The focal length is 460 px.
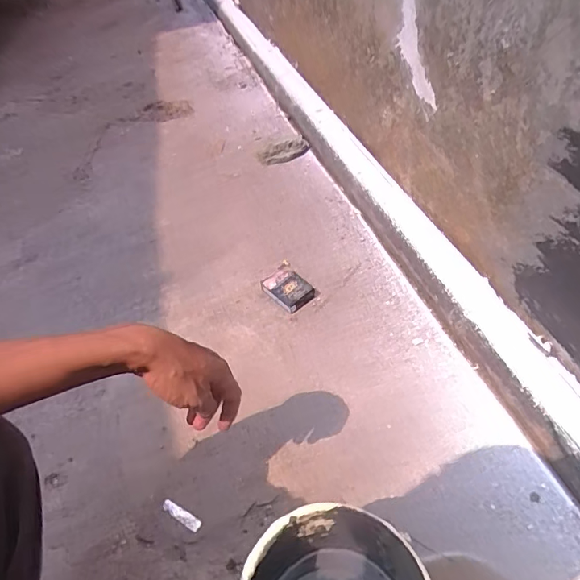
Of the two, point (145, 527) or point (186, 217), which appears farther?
point (186, 217)

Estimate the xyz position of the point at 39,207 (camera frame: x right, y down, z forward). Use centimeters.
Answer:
(-57.7, -19.0, 106.6)

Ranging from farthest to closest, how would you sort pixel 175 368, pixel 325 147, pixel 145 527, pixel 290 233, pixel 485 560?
pixel 325 147 → pixel 290 233 → pixel 145 527 → pixel 485 560 → pixel 175 368

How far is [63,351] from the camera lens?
1.211 feet

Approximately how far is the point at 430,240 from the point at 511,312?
7.55 inches

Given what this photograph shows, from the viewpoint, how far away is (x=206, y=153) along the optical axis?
117.9 cm

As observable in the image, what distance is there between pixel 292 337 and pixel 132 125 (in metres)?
0.873

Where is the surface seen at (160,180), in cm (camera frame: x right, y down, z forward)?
(-30.7, -26.1, 110.3)

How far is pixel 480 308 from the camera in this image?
0.718m

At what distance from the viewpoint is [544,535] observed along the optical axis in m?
0.564

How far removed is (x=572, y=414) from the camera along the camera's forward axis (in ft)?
1.937

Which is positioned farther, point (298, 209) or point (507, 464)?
point (298, 209)

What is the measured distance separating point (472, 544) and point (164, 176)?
0.950 metres

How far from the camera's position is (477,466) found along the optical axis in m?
0.623

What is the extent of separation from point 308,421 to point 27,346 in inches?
17.06

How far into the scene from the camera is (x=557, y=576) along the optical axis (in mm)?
534

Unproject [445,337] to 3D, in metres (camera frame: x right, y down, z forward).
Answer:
(0.257, 0.079, 0.769)

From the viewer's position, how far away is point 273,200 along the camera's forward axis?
41.16 inches

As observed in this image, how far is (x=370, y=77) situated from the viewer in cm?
94.3

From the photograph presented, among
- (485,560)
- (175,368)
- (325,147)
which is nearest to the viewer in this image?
(175,368)

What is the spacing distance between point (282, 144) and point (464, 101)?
0.534 metres

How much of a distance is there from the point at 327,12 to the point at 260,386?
84.3 centimetres
